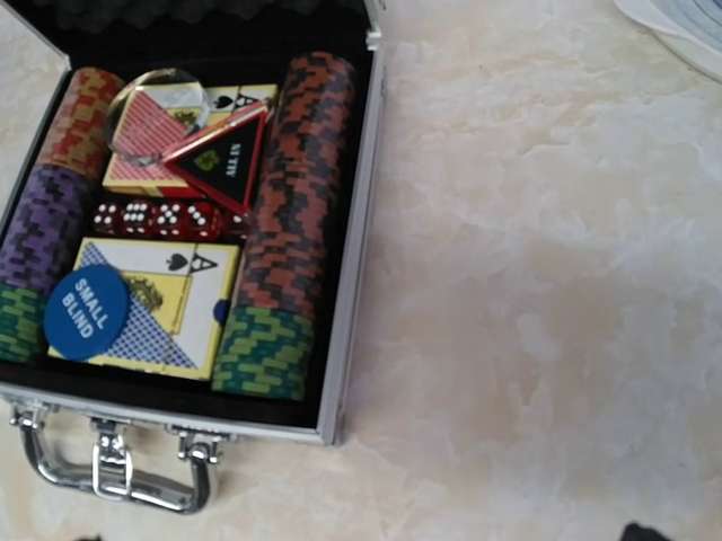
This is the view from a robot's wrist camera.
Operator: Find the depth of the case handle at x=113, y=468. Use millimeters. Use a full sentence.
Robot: The case handle at x=113, y=468 has a depth from the camera of 244 mm.
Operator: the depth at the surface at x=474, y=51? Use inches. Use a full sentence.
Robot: In camera coordinates, the surface at x=474, y=51 has a depth of 13 in.
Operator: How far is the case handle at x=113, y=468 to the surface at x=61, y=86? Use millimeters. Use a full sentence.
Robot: A string stretched from the case handle at x=113, y=468 to the surface at x=61, y=86 would measure 234 mm.
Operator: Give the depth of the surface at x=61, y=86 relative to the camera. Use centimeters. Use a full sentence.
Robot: Seen from the camera, the surface at x=61, y=86 lies at a depth of 33 cm.
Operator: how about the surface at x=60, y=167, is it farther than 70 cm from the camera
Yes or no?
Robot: No.
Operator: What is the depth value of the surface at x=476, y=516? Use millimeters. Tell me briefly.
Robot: The depth of the surface at x=476, y=516 is 228 mm.
